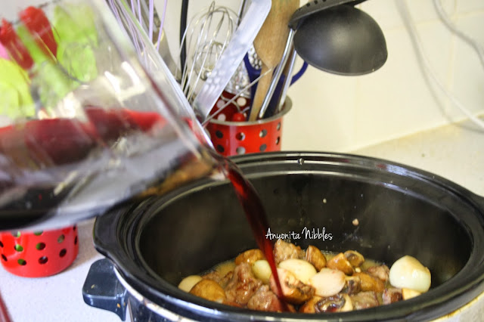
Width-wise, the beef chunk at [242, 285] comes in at 2.8 centimeters.
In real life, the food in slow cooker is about 25.0 centimeters long.
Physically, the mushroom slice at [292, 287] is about 4.2 centimeters in length.
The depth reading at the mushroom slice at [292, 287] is 73.1 centimeters.
